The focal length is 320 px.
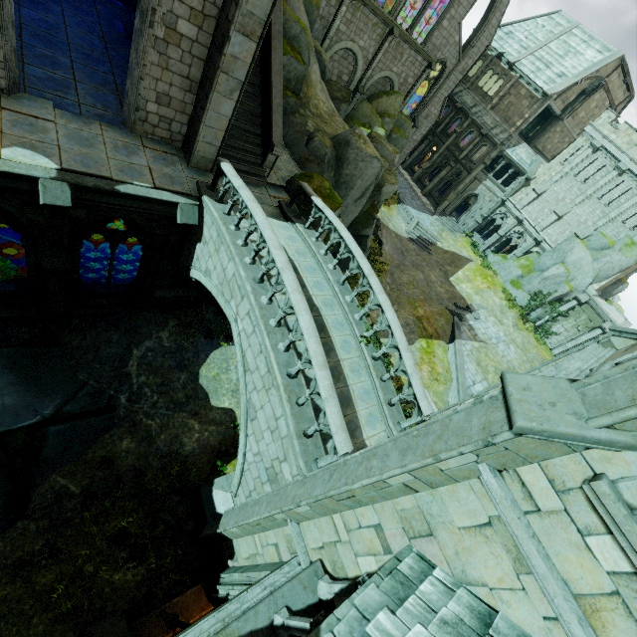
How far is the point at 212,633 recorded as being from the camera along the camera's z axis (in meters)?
5.24

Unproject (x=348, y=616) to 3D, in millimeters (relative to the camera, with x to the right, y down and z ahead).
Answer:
(345, 3389, 3621)

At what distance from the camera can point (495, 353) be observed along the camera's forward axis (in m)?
27.1

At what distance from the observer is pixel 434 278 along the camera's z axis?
103 ft

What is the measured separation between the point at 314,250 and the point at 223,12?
6.67m

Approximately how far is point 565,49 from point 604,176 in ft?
46.5

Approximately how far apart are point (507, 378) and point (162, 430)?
11903 millimetres

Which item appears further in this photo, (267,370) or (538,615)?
(267,370)

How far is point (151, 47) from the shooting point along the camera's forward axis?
28.3ft

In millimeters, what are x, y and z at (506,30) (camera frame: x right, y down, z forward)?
(21096, -32399, 35812)

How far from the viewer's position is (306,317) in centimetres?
700

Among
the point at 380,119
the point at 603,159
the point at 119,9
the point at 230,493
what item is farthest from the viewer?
the point at 603,159

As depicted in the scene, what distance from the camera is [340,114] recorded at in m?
25.6

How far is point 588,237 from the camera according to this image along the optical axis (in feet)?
105

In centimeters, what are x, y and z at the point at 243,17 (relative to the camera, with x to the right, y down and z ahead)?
(-189, -757, 801)

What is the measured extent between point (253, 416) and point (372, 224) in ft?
51.8

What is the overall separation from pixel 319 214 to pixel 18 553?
503 inches

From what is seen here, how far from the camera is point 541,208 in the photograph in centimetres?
3512

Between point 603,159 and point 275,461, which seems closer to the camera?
point 275,461

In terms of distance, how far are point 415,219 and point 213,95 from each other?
94.7 ft

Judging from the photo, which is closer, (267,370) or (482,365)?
(267,370)

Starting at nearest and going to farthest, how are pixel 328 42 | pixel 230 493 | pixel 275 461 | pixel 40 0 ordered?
1. pixel 275 461
2. pixel 230 493
3. pixel 40 0
4. pixel 328 42

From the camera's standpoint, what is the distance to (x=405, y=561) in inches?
172
